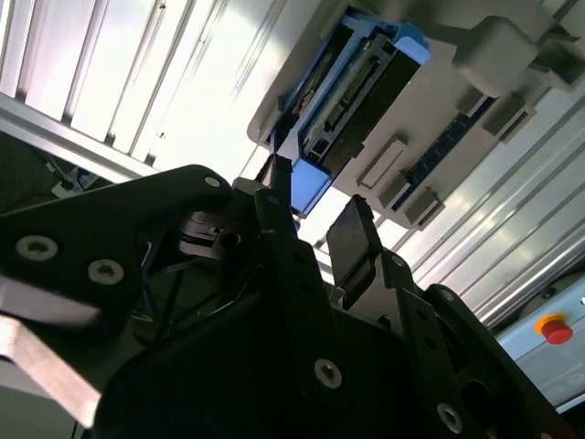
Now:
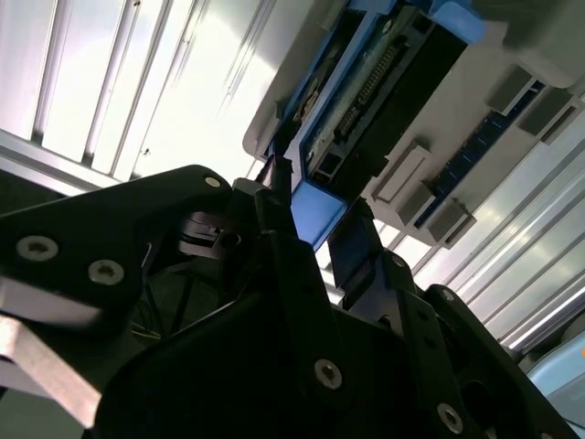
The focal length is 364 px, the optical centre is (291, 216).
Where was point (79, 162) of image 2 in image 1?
[102, 141]
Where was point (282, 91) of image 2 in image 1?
[284, 87]
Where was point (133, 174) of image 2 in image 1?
[149, 155]
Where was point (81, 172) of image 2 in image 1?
[103, 150]
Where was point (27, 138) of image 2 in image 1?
[58, 119]
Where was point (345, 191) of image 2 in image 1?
[331, 167]
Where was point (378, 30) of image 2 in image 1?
[361, 48]
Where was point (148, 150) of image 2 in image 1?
[163, 134]
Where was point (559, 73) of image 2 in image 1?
[490, 86]
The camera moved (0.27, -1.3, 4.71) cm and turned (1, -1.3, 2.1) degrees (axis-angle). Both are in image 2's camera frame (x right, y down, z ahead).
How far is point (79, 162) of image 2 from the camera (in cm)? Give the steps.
In image 1: (102, 141)
Lens distortion: small
Corrected for the turn = (102, 141) rotated by (-1, 1.3, -2.1) degrees = (111, 155)
Shift in x = 111 - 79 = 32 px
Pixels from centre = 111 - 291 = -180 px
Depth = (focal length * move right - pixels from centre * move ahead) / shift = (364 * 0.27 - (-180) * 4.71) / 32 = (98.28 - (-847.8)) / 32 = 946.08 / 32 = 29.6 cm
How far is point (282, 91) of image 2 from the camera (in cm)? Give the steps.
In image 1: (284, 87)
Lens distortion: small
Corrected for the turn = (284, 87) rotated by (-1, 1.3, -2.1) degrees = (288, 94)
Shift in x = 288 - 282 = 6 px, too small to triangulate
Depth by eye ≈ 27.1 cm
